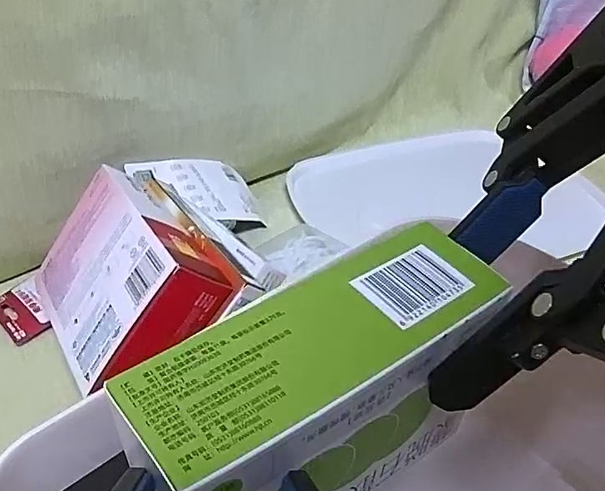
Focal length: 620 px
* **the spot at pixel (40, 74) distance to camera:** 424 millimeters
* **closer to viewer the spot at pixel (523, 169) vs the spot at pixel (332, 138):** the spot at pixel (523, 169)
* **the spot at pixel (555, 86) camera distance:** 199 millimeters
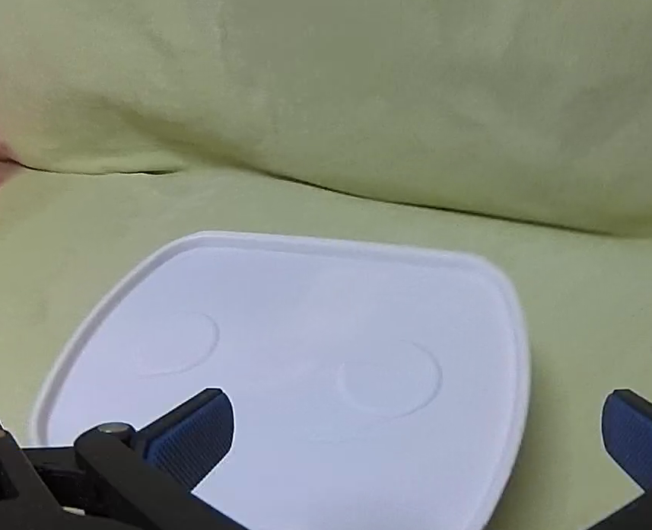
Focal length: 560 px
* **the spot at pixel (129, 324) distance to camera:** 382 millimeters
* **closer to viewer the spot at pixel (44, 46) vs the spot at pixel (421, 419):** the spot at pixel (421, 419)
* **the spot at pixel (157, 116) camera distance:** 832 millimeters
